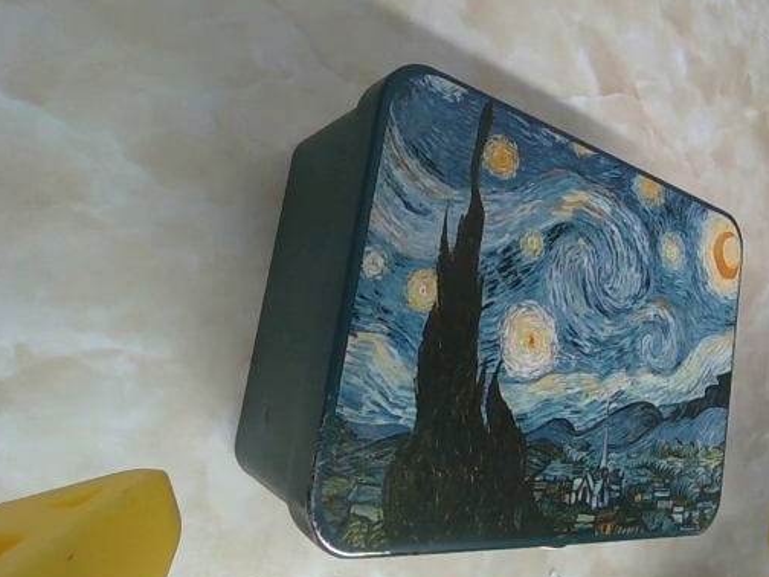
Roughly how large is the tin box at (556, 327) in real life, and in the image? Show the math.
Actual size ≈ 18.1 cm
Edges: (264, 299), (732, 344)
Size in the image = √((732 - 264)² + (344 - 299)²) = 470 px
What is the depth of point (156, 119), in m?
0.190
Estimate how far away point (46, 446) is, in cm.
17.1
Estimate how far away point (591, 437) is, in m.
0.195
